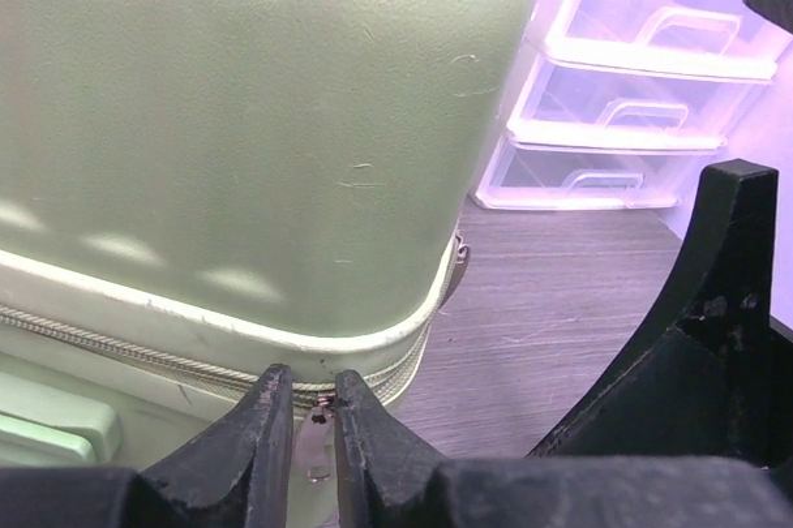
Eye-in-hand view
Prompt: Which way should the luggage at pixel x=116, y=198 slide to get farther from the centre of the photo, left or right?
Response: left

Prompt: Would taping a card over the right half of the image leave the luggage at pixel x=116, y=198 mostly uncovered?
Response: yes

